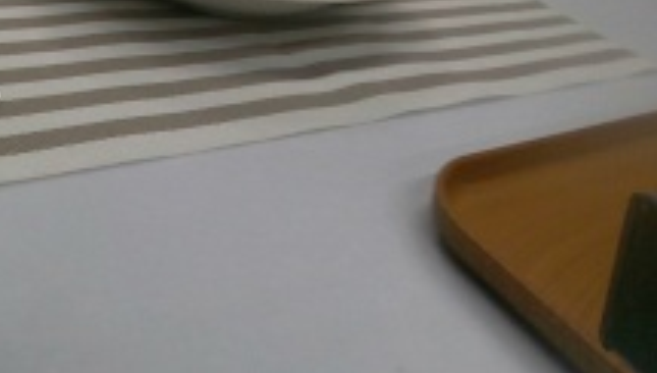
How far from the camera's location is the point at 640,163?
1.018 ft

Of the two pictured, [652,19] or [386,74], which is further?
[652,19]

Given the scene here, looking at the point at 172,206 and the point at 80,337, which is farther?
the point at 172,206

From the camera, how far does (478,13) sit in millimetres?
428

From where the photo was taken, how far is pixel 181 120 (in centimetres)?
24.9

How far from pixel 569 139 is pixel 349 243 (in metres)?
0.120

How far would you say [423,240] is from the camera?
231 mm

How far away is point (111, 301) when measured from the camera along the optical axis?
172 millimetres

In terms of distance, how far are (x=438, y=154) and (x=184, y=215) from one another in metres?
0.117

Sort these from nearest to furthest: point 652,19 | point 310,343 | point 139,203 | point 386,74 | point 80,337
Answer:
point 80,337, point 310,343, point 139,203, point 386,74, point 652,19

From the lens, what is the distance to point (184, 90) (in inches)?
10.52

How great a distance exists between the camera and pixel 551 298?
0.201 metres

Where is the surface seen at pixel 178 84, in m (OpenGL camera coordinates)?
(-0.062, 0.043, -0.270)

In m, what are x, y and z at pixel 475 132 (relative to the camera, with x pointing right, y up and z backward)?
(0.061, 0.023, -0.304)

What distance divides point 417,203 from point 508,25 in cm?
21.9

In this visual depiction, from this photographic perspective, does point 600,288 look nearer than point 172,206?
No

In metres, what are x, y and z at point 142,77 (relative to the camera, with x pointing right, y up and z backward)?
(-0.077, 0.045, -0.265)

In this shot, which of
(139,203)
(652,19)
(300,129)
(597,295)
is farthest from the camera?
(652,19)

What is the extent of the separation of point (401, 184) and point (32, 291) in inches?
5.49

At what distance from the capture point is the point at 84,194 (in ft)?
0.662

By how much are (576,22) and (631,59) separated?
50mm

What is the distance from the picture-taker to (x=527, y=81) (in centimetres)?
36.3
